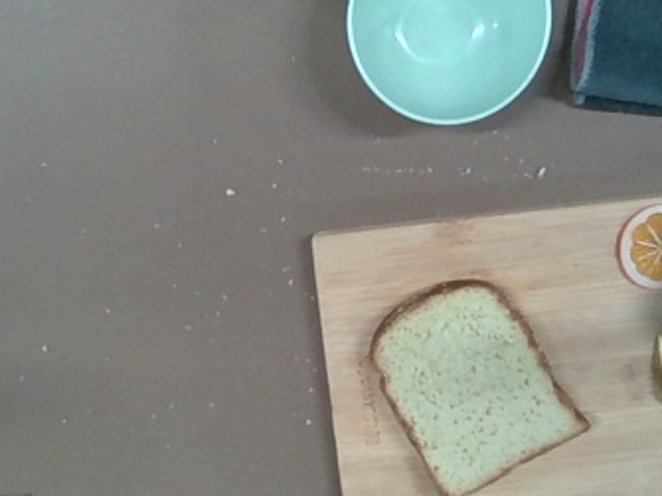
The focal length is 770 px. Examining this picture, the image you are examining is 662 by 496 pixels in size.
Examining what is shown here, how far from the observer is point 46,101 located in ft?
1.666

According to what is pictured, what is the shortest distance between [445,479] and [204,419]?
17.9 centimetres

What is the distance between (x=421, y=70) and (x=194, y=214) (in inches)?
7.08

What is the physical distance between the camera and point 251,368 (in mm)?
546

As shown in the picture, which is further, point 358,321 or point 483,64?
point 358,321

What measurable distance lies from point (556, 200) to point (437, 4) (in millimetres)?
153

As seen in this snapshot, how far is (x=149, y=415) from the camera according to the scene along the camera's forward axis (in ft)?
1.818

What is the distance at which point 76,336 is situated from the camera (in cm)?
54.2

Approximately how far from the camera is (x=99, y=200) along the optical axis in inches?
20.53

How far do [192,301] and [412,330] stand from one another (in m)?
0.154

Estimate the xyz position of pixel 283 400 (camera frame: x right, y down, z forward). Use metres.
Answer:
(-0.034, 0.110, 0.551)

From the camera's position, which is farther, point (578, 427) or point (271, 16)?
point (578, 427)

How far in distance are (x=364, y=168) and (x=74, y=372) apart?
254mm

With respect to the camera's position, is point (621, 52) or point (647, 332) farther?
point (647, 332)

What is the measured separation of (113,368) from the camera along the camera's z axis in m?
0.547

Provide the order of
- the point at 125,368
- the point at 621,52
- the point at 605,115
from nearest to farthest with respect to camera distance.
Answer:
the point at 621,52, the point at 605,115, the point at 125,368

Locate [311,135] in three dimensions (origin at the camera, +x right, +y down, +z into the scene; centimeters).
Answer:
(-1.3, -7.5, 51.3)

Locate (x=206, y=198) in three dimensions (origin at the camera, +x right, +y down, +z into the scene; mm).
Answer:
(-85, -34, 522)

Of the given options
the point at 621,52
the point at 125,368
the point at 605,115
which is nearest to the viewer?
the point at 621,52

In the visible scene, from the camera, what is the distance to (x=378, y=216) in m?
0.524

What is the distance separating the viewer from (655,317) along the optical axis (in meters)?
0.525

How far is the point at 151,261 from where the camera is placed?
0.530 meters

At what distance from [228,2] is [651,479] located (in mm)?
445
